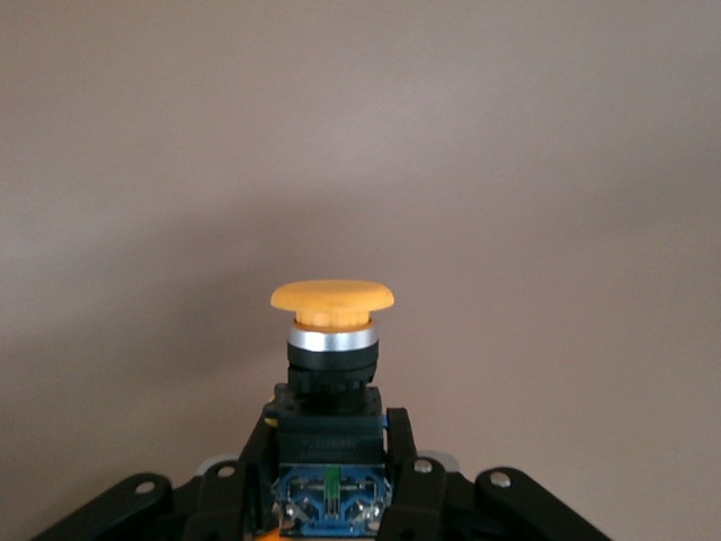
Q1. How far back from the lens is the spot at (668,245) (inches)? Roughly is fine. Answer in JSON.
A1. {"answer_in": 17}

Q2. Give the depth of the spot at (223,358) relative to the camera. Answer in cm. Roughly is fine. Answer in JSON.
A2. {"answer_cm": 43}

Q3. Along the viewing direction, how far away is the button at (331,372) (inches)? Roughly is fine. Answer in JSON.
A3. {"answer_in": 5}

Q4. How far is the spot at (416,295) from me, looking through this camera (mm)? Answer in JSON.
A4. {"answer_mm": 427}

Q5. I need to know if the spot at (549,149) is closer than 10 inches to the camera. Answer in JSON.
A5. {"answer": false}

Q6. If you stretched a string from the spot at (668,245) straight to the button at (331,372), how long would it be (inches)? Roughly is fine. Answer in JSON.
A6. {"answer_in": 17}

